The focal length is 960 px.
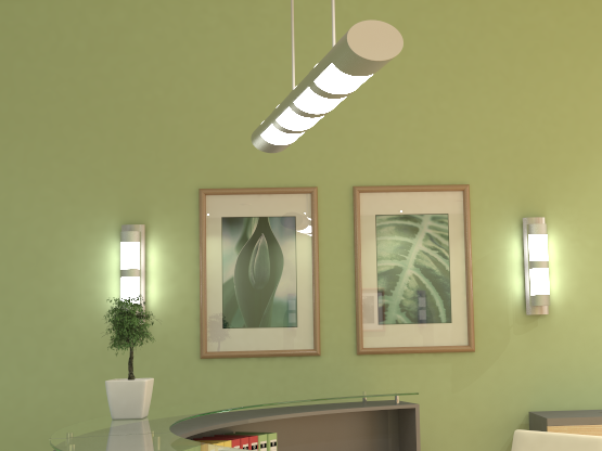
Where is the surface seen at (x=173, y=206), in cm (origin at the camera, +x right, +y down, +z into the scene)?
(-75, -11, 575)

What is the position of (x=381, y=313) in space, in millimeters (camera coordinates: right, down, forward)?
(474, 521, 5647)

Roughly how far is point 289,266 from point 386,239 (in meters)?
0.60

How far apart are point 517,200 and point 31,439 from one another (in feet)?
10.4

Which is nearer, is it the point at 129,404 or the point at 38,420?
the point at 129,404

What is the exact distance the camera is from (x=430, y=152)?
5751mm

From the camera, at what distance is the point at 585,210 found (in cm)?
569

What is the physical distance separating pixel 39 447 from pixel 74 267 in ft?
3.43

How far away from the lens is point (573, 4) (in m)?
5.84

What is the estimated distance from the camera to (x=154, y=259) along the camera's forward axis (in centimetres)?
571

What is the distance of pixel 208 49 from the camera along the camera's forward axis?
5.85 m

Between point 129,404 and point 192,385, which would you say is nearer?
point 129,404

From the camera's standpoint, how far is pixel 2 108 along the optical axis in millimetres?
5833

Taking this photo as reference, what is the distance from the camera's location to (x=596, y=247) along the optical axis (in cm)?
567

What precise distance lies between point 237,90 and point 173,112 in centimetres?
40

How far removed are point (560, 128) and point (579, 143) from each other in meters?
0.15

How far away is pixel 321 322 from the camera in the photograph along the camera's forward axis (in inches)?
222

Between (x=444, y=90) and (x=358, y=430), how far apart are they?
2100 millimetres

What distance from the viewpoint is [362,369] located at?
5.61 metres

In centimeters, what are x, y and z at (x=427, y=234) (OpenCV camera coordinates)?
(76, 5, 570)

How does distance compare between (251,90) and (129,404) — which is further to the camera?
(251,90)
